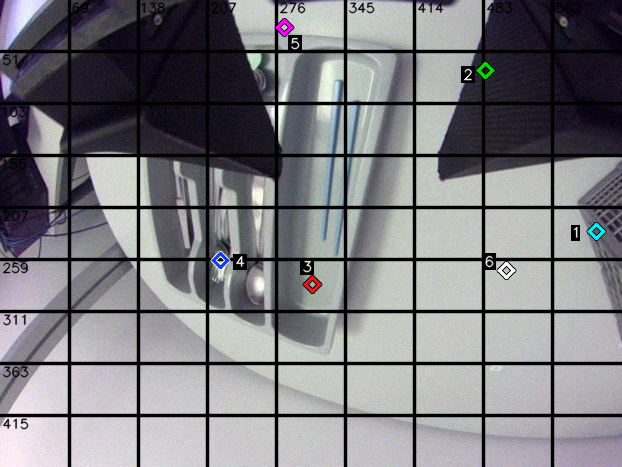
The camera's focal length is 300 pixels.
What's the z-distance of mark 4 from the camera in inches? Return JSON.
{"answer_in": 16.5}
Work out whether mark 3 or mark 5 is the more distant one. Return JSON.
{"answer": "mark 3"}
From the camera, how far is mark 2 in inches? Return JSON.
{"answer_in": 2.5}
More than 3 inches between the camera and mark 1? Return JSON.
{"answer": true}
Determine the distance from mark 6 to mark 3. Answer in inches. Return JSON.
{"answer_in": 9.6}
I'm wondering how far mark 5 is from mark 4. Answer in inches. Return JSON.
{"answer_in": 12.4}
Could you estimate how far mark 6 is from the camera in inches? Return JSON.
{"answer_in": 10.8}
